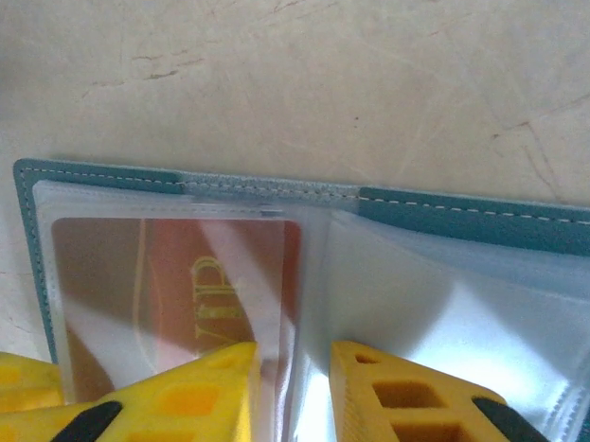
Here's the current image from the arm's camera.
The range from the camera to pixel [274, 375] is 9 centimeters.
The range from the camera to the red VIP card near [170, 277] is 9 centimeters.
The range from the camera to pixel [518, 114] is 7 centimeters.
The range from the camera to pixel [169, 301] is 10 centimeters.
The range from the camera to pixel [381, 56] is 7 centimeters.
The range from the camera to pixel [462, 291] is 7 centimeters.
